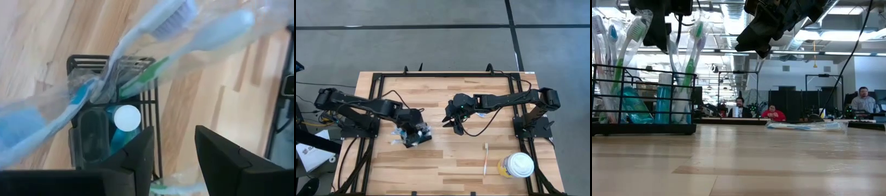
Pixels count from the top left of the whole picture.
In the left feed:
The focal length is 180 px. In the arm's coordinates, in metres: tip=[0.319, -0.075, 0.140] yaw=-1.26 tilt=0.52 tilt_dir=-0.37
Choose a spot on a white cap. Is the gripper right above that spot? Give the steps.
White cap: pixel (127, 117)
Where the gripper would land: (131, 117)
Offset right in the image ≈ -0.023 m
Offset up in the image ≈ 0.005 m
Image right, in the arm's axes = (cos(yaw), sin(yaw)) = (cos(-1.26), sin(-1.26)) = (0.306, -0.952)
Image up, in the arm's axes = (-sin(yaw), cos(yaw)) = (0.952, 0.306)
Move = offset right × image right + offset up × image up = -0.023 × (0.306, -0.952) + 0.005 × (0.952, 0.306) = (-0.002, 0.023) m
Target = tip + move = (0.319, -0.075) + (-0.002, 0.023) = (0.317, -0.052) m
Length of the move = √((-0.002)² + 0.023²) = 0.023 m
Lined up (within 0.02 m)? 0.023 ≥ 0.02, so no
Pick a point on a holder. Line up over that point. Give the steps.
Holder: pixel (113, 136)
Where the gripper would land: (131, 117)
Offset right in the image ≈ -0.033 m
Offset up in the image ≈ -0.009 m
Image right, in the arm's axes = (cos(yaw), sin(yaw)) = (cos(-1.26), sin(-1.26)) = (0.306, -0.952)
Image up, in the arm's axes = (-sin(yaw), cos(yaw)) = (0.952, 0.306)
Move = offset right × image right + offset up × image up = -0.033 × (0.306, -0.952) + (-0.009) × (0.952, 0.306) = (-0.019, 0.029) m
Target = tip + move = (0.319, -0.075) + (-0.019, 0.029) = (0.300, -0.046) m
Length of the move = √((-0.019)² + 0.029²) = 0.035 m
Lined up before the move (within 0.02 m)? 0.035 ≥ 0.02, so no
